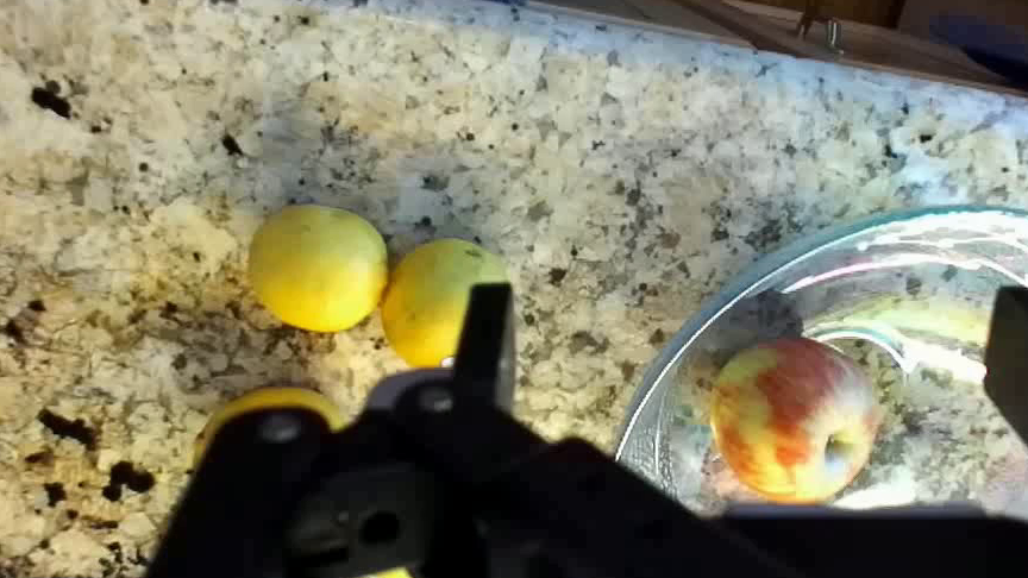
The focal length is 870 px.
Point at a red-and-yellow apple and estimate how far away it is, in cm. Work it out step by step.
Pixel: (794, 420)
Edges: (710, 420), (877, 420)
Span in the image = 877 - 710 = 167 px
True span ~ 8.2 cm
Distance from the camera = focal length * true span / span in the image = 870 * 8.2 / 167 = 42.7 cm
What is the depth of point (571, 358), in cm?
48.2
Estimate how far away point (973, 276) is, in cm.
49.6
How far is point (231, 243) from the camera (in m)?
0.439
